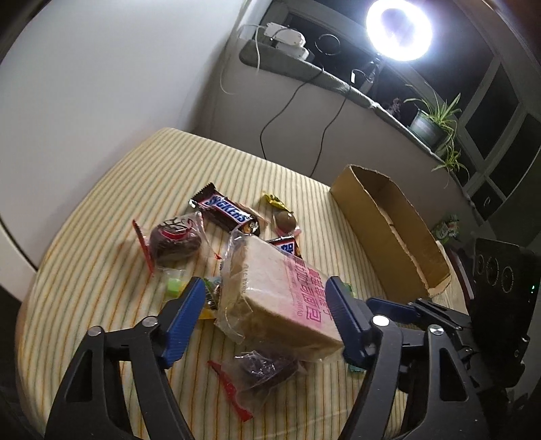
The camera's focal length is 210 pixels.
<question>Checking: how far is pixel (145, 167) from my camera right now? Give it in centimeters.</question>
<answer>23.0 cm</answer>
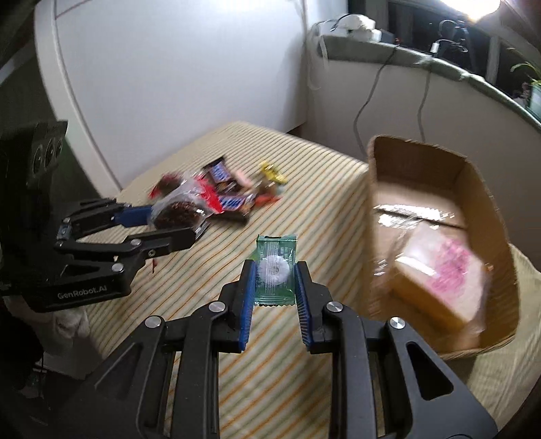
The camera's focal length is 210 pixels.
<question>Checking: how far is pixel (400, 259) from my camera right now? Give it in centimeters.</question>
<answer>15.2 cm</answer>
